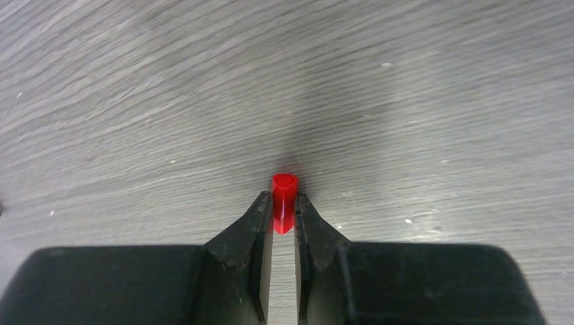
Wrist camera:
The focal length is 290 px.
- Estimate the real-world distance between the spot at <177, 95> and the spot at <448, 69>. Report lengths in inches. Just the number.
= 4.4
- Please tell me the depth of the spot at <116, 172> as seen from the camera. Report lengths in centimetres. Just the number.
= 17.0
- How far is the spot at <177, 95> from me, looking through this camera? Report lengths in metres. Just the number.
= 0.133
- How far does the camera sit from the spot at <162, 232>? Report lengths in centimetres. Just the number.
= 19.3
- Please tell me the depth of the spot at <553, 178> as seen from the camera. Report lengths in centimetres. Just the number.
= 11.7
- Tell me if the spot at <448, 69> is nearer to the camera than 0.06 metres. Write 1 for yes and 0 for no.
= 0
